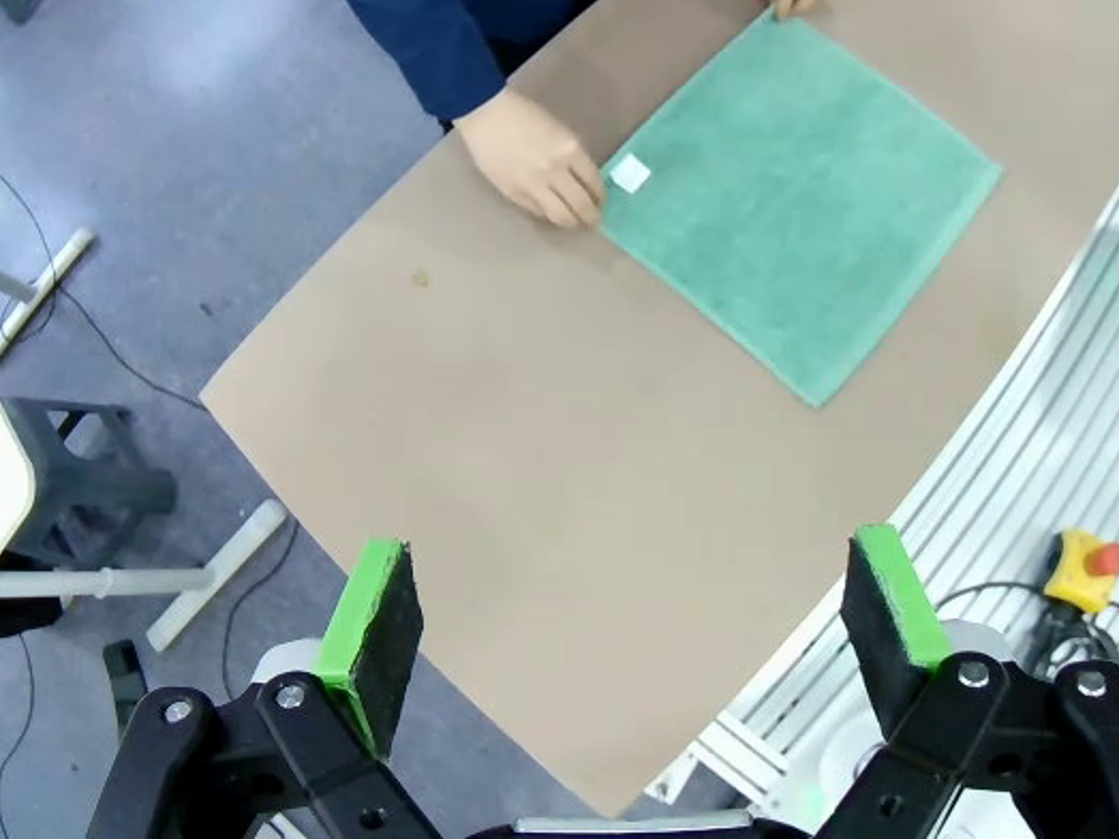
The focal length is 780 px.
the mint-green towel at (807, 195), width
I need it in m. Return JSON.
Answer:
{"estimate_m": 0.327}
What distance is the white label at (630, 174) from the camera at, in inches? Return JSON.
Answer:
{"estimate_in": 30.7}
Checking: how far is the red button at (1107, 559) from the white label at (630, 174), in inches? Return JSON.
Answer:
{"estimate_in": 25.9}
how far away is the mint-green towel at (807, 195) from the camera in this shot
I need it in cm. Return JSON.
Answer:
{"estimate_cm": 77.2}
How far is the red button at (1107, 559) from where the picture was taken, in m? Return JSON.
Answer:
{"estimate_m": 0.705}
